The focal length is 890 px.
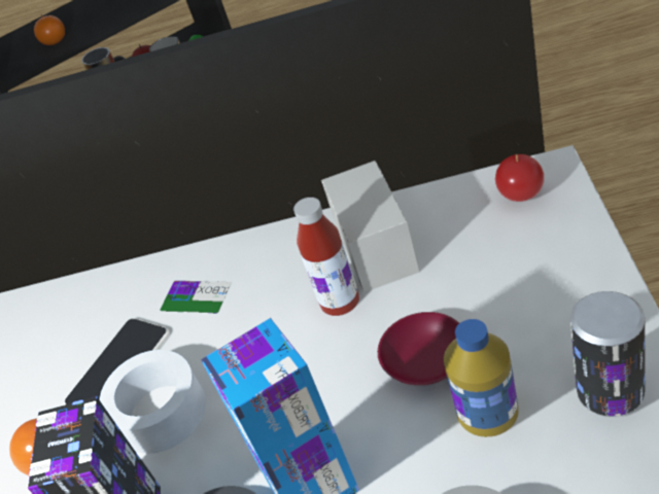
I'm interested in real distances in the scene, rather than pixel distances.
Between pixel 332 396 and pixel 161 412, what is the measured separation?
0.622ft

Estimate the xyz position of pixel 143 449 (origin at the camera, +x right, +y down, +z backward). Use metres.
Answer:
(-0.208, 0.227, -0.994)

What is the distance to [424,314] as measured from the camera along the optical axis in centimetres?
101.7

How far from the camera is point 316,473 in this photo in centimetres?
85.0

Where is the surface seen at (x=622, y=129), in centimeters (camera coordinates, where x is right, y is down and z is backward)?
(72.0, -29.0, -220.5)

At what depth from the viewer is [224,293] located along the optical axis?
115.3cm

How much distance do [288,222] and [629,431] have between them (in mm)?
536

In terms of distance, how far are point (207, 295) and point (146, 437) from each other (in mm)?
237

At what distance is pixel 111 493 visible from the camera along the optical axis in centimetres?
82.1

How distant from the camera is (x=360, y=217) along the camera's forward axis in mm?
1063

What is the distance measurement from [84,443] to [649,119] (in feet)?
5.874

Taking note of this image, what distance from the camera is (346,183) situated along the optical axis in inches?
43.86

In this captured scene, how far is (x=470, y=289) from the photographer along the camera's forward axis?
1.059 m

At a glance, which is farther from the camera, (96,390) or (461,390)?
(96,390)

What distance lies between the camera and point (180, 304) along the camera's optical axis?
45.63 inches

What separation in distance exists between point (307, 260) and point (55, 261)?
2.200 ft

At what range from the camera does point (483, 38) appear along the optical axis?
4.326 feet

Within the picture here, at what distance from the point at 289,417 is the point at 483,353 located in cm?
19.7

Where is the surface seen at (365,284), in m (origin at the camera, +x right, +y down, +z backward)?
(0.043, 0.046, -1.087)
